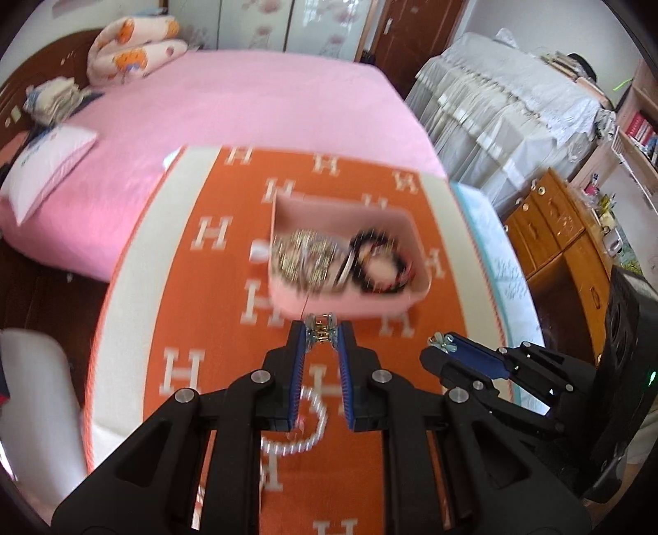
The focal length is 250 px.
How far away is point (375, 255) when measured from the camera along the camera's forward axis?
1.045 feet

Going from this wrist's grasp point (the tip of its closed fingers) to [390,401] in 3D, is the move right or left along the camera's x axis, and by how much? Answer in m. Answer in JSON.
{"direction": "right", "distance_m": 0.020}

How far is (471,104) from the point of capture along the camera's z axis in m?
1.165

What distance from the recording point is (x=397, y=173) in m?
0.450

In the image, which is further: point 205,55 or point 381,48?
point 381,48

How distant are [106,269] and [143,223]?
17.12 inches

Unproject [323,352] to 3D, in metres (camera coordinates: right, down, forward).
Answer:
(0.001, 0.094, 0.246)

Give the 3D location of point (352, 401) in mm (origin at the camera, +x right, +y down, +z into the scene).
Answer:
(9, 45, 71)

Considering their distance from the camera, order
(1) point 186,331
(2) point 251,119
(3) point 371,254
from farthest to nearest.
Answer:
1. (2) point 251,119
2. (3) point 371,254
3. (1) point 186,331

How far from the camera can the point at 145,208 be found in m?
0.295

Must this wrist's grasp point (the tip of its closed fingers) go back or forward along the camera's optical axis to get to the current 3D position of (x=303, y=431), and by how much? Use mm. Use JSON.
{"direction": "forward", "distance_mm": 65}

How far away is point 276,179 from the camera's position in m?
0.373

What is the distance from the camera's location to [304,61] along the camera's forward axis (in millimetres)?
1290

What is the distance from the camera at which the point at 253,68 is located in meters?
1.074

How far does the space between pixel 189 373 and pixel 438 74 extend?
240.2 cm

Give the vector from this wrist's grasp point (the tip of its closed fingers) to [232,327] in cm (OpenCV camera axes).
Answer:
(-9.1, 3.4, 11.0)

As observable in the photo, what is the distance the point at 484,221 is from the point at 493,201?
95.6 centimetres

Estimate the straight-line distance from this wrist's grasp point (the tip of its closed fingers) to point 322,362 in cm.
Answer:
12.8

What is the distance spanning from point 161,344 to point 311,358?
0.515 ft

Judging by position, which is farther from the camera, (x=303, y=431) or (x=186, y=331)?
(x=186, y=331)

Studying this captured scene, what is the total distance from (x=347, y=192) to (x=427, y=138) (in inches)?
29.10

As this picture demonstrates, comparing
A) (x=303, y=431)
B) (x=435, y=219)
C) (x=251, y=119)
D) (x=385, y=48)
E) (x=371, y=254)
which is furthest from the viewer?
(x=385, y=48)

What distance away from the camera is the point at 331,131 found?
2.444 ft

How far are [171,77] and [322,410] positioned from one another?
1.559m

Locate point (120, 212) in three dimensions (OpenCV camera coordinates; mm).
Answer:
(-462, -107, 438)

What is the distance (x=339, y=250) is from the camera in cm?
30.5

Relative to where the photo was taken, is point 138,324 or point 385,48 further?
point 385,48
